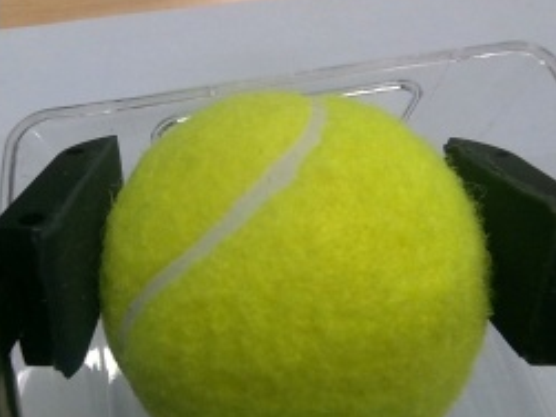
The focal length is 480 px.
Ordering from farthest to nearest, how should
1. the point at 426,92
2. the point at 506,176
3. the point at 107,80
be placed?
1. the point at 107,80
2. the point at 426,92
3. the point at 506,176

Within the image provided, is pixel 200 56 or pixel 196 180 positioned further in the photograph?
pixel 200 56

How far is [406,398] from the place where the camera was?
0.246ft

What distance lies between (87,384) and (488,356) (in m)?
0.14

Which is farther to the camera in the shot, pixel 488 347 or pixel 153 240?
pixel 488 347

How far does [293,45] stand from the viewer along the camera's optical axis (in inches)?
9.53

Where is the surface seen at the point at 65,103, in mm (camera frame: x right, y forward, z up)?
(-99, 218, 49)

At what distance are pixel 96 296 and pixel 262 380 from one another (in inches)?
1.52

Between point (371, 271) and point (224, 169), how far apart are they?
0.090 ft

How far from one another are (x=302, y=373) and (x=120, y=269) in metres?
0.04

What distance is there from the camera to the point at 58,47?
0.764 ft

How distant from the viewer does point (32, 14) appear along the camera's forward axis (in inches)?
10.62

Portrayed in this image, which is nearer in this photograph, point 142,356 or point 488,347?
point 142,356

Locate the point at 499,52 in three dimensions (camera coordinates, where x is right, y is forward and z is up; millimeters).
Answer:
(66, 148, 47)

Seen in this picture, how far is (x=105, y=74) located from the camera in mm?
227

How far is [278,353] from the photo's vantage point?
0.227 feet

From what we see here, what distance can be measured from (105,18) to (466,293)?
0.23 metres

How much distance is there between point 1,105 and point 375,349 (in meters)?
0.21

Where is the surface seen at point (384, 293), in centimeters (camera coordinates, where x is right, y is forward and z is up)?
(1.5, 7.1, -1.2)

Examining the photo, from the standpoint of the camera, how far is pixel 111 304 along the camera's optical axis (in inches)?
3.26

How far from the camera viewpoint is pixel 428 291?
74 mm

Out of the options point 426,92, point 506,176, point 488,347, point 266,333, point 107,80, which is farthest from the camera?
point 107,80

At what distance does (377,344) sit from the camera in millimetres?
71
